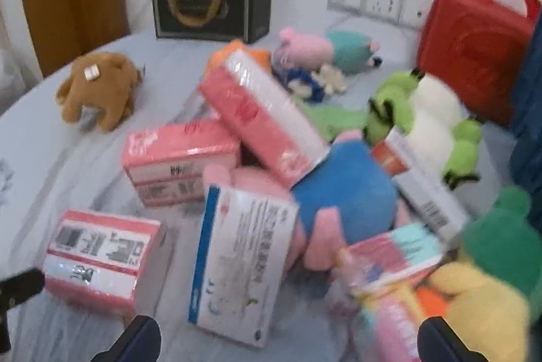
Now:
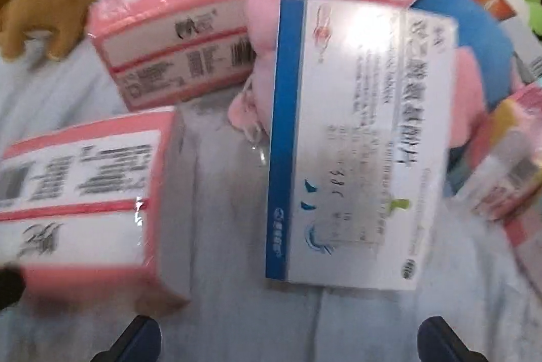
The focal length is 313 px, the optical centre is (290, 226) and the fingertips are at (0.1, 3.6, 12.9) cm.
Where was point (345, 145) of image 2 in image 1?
[227, 267]
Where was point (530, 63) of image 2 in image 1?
[423, 205]
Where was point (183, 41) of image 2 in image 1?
[174, 176]
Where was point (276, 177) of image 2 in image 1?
[196, 275]
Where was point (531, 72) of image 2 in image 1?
[423, 212]
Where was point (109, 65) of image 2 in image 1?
[132, 180]
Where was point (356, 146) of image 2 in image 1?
[233, 268]
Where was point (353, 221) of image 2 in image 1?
[229, 304]
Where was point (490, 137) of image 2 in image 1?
[334, 270]
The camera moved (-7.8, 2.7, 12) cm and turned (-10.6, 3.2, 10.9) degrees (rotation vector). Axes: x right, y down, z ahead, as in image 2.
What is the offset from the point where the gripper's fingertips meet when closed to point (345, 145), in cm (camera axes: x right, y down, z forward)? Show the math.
In image 1: (227, 267)
Lens distortion: small
With the camera's turn undone = (227, 267) rotated by (10.6, -3.2, -10.9) degrees = (213, 222)
Parallax in x = 213 − 345 = -132 px
Pixels from centre = 213 − 290 = -77 px
Depth = (focal length × move right − pixels from centre × move ahead) / parallax = (313 × (-7.8) − (-77) × 12) / (-132) = (-2441.4 − (-924)) / (-132) = -1517.4 / (-132) = 11.5 cm
Right of the camera = (x − centre x) × depth / focal length = (345 − 290) × 11.5 / 313 = 2.0 cm
Down from the camera = (y − centre y) × depth / focal length = (145 − 226) × 11.5 / 313 = -3.0 cm
Offset = (right, down, depth) − fingertips = (2.0, -3.0, 11.5) − (0.1, 3.6, 12.9) = (1.9, -6.6, -1.4) cm
Between the fingers? no
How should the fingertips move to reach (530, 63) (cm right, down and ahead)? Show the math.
In image 1: (423, 205)
Lens distortion: too large to triangulate
Depth ≈ 15.5 cm
Right of the camera ≈ 17.7 cm
Down from the camera ≈ -12.0 cm
Offset = (right, down, depth) − fingertips = (17.7, -12.0, 15.5) − (0.1, 3.6, 12.9) = (17.6, -15.6, 2.6) cm
Between the fingers? no
